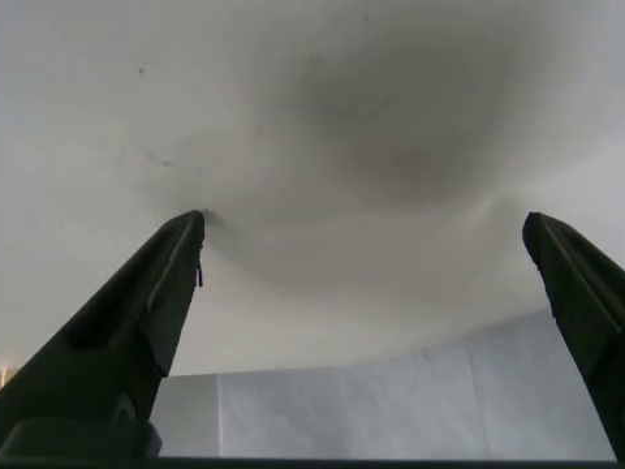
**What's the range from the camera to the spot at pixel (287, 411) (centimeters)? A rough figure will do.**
The spot at pixel (287, 411) is at a depth of 85 cm.

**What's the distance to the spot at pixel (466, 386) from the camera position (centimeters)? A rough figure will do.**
The spot at pixel (466, 386) is at a depth of 66 cm.

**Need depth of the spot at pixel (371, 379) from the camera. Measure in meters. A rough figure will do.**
The camera is separated from the spot at pixel (371, 379) by 0.75 m.

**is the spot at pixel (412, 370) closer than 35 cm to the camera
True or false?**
False

